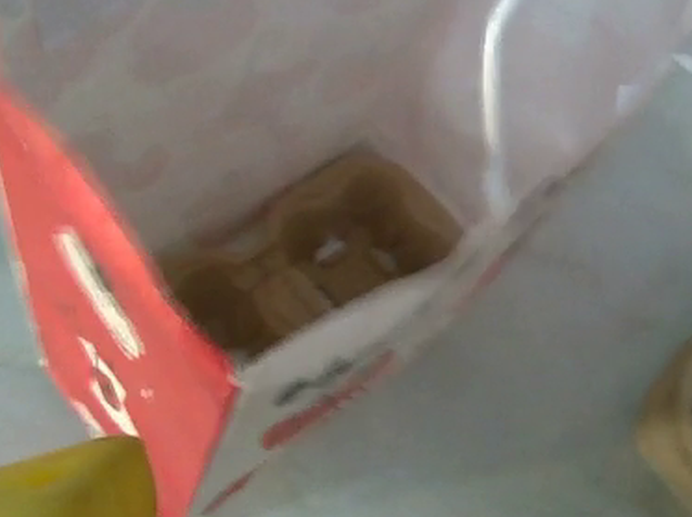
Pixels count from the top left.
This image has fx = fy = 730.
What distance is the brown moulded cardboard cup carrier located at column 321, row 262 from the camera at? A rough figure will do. Estimated at 17 inches.
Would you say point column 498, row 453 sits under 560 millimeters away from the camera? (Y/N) Y.
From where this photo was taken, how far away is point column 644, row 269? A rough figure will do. About 19 inches from the camera.
